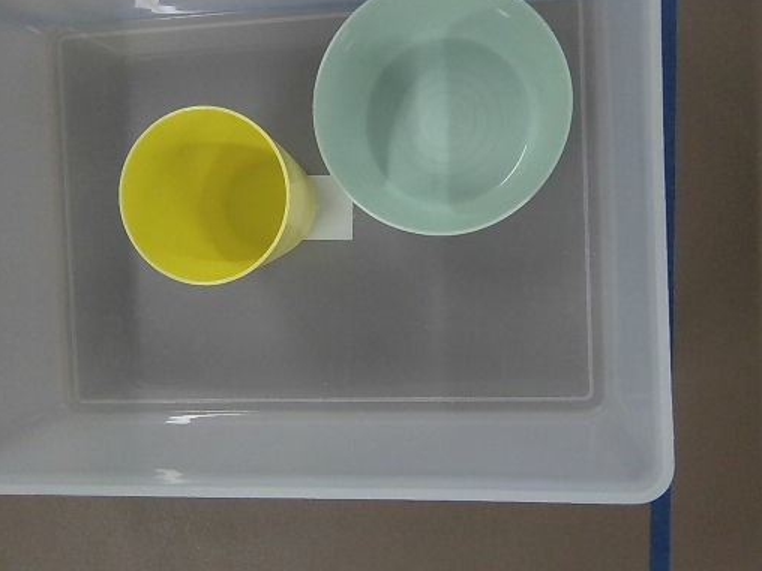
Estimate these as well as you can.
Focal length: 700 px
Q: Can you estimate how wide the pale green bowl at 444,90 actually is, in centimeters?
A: ~11.9 centimeters
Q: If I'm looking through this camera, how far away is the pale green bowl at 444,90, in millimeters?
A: ~363 millimeters
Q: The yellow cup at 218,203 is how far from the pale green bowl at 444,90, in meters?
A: ~0.133 meters
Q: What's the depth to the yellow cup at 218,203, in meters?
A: ~0.368 meters
